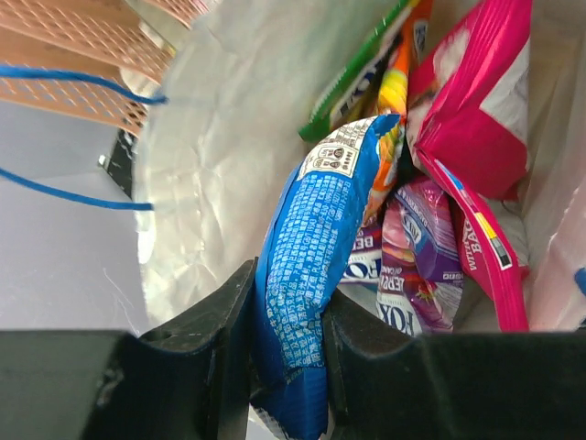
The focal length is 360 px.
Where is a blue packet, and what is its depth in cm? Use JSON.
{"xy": [316, 222], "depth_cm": 10.9}
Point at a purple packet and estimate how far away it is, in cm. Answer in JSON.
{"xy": [426, 217], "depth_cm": 22.9}
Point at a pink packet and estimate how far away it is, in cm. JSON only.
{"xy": [467, 119], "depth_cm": 16.5}
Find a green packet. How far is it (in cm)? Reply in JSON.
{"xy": [351, 82], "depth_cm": 25.2}
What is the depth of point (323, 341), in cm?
8.0
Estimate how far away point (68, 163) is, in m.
0.636
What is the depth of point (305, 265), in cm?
10.3
